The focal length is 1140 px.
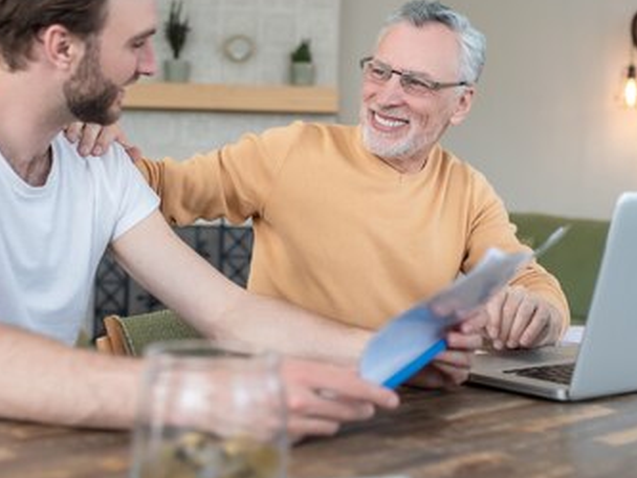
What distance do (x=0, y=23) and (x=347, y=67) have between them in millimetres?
4833

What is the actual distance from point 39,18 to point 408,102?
2.90 ft

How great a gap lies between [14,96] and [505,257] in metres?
0.84

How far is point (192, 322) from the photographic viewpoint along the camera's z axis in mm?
1759

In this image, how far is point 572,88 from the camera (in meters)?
5.75

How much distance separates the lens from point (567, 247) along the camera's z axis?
17.1ft

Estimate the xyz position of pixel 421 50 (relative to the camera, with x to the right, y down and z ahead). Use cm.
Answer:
(21, -39, 232)

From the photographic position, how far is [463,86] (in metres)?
2.38

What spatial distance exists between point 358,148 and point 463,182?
23cm

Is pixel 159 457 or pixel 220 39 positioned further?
pixel 220 39

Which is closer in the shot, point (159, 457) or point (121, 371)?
point (159, 457)

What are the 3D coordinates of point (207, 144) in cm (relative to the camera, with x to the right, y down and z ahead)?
(-59, -50, 597)

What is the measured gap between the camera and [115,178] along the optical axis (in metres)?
1.80

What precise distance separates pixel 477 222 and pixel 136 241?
0.82m

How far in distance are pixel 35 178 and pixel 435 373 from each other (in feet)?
2.23

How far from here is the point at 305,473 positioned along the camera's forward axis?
1.02 m

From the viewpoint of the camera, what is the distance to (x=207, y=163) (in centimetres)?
224

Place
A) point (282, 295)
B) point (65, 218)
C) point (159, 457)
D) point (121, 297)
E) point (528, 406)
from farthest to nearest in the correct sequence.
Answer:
1. point (121, 297)
2. point (282, 295)
3. point (65, 218)
4. point (528, 406)
5. point (159, 457)

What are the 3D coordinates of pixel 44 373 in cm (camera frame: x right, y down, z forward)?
(-28, 14, 115)

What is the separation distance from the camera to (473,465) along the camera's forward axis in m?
1.08

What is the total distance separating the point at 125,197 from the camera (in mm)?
1790

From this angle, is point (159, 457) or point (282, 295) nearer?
point (159, 457)

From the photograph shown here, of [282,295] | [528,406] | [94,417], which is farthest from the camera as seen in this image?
[282,295]
